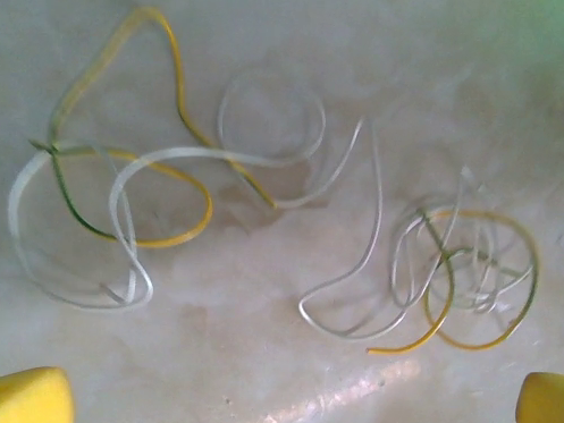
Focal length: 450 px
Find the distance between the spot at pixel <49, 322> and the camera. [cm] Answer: 15.3 centimeters
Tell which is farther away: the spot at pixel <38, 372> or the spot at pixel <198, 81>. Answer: the spot at pixel <198, 81>
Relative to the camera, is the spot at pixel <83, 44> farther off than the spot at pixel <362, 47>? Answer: no
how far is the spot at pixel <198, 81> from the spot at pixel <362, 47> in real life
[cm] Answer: 7.2 centimeters
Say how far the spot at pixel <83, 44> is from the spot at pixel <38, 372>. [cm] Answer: 11.7 centimeters
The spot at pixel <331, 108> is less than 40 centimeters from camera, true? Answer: yes
